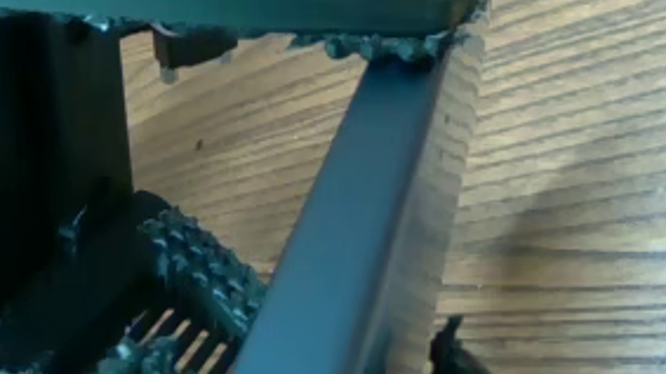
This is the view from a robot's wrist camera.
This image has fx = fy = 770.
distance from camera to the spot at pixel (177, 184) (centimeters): 33.3
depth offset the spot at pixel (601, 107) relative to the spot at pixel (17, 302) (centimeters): 11.1
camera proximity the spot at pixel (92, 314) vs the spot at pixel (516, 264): spot at pixel (92, 314)
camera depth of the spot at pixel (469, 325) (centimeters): 24.2
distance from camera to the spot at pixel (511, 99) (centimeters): 27.5
